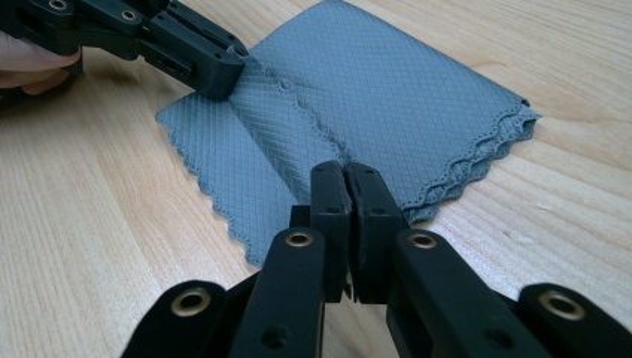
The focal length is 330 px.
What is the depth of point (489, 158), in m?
0.12
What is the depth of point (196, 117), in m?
0.15
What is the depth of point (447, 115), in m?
0.13
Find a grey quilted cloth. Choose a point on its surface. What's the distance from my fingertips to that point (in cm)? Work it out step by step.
Where the fingertips would meet: at (341, 197), depth ≈ 11.2 cm
Grey quilted cloth: at (349, 93), depth ≈ 14.8 cm
Ahead = object depth − fingertip depth = 14.8 − 11.2 = 3.6 cm
Right of the fingertips ≈ 0.7 cm
Down from the fingertips ≈ -4.6 cm
Straight-line distance = √(ahead² + right² + down²) = √(3.6² + 0.7² + (-4.6)²) = 5.9 cm
